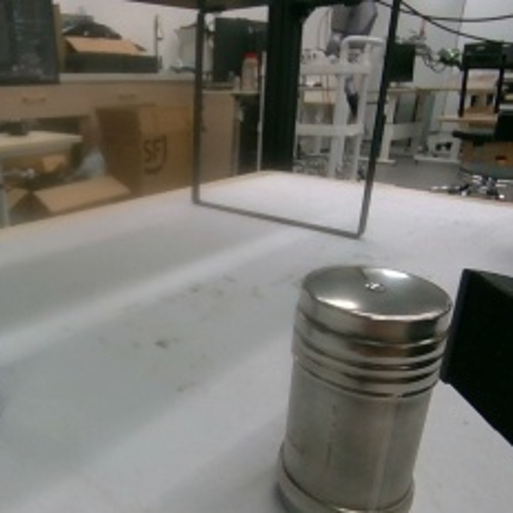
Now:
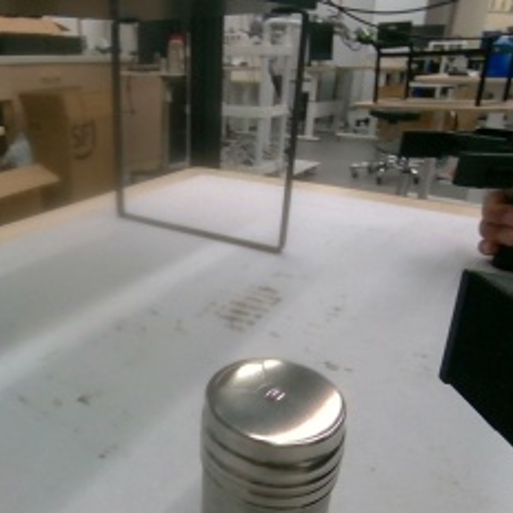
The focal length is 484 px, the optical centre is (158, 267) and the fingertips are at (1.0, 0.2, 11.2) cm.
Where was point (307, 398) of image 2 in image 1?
[410, 291]
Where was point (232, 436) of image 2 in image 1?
[331, 314]
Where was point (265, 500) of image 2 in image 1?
[363, 385]
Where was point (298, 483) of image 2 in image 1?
[400, 365]
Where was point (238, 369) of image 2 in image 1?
[336, 271]
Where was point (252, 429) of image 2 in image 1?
[353, 308]
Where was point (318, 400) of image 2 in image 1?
[422, 293]
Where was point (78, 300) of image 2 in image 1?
[154, 267]
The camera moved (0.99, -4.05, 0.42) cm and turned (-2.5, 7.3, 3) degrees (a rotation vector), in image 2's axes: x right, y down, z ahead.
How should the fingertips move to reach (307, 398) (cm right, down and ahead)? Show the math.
In image 1: (410, 291)
Lens distortion: small
Without the rotation = (410, 291) rotated by (2.5, -7.3, -3) degrees = (336, 258)
Parallax in y = 258 - 398 = -140 px
Pixels from centre = 258 - 267 = -9 px
Depth = (focal length × move down - pixels from centre × move ahead) / parallax = (484 × (-4.05) - (-9) × 0.42) / (-140) = (-1960.2 - (-3.78)) / (-140) = -1956.42 / (-140) = 14.0 cm
Right of the camera = (x - centre x) × depth / focal length = (307 - 158) × 14.0 / 484 = 4.3 cm
Down from the camera = (y - centre y) × depth / focal length = (398 - 267) × 14.0 / 484 = 3.8 cm
From the fingertips = (right, down, depth) - fingertips = (4.3, 3.8, 14.0) - (1.0, 0.2, 11.2) = (3.3, 3.6, 2.8) cm
Is that point where the fingertips would close? no
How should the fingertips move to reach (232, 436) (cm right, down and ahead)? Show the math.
In image 1: (331, 314)
Lens distortion: small
Without the rotation = (331, 314) rotated by (2.5, -7.3, -3) degrees = (265, 284)
Parallax in y = 284 - 436 = -152 px
Pixels from centre = 284 - 267 = 17 px
Depth = (focal length × move down - pixels from centre × move ahead) / parallax = (484 × (-4.05) - 17 × 0.42) / (-152) = (-1960.2 - 7.14) / (-152) = -1967.34 / (-152) = 12.9 cm
Right of the camera = (x - centre x) × depth / focal length = (232 - 158) × 12.9 / 484 = 2.0 cm
Down from the camera = (y - centre y) × depth / focal length = (436 - 267) × 12.9 / 484 = 4.5 cm
From the fingertips = (right, down, depth) - fingertips = (2.0, 4.5, 12.9) - (1.0, 0.2, 11.2) = (1.0, 4.3, 1.7) cm
Is that point where the fingertips would close? no
